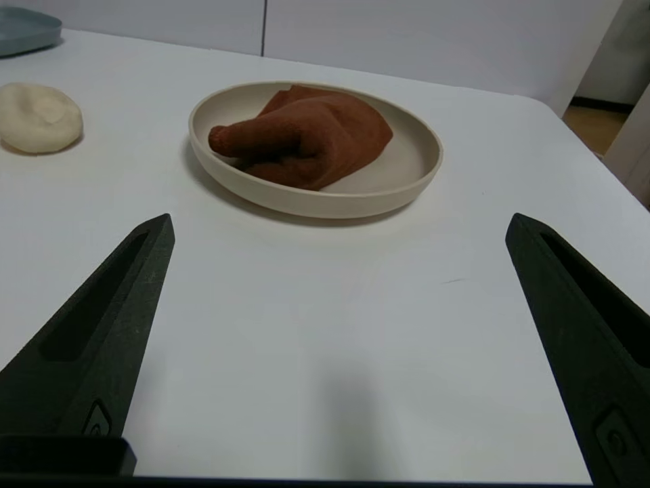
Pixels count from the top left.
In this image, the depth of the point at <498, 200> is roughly 39.3 cm.
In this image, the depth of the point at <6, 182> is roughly 29.9 cm.
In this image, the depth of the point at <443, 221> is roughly 35.0 cm.
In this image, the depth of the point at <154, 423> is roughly 18.5 cm.
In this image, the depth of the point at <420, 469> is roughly 19.1 cm.
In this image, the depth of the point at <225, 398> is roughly 20.1 cm.
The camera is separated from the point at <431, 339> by 25.3 cm.
